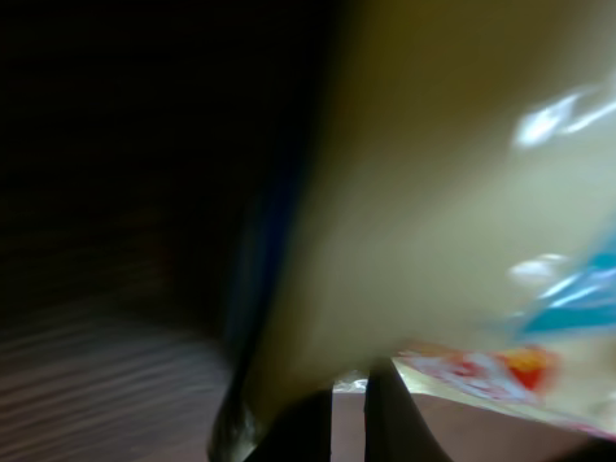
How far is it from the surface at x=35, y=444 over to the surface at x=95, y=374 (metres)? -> Estimated: 0.024 metres.
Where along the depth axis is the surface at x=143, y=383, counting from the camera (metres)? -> Looks like 0.081 metres.
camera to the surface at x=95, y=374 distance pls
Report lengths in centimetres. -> Its depth is about 7.5 centimetres.
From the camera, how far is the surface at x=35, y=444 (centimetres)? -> That's 8.4 centimetres.
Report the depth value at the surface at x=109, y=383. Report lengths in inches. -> It's 3.1 inches away.
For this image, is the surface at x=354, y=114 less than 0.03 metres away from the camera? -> no
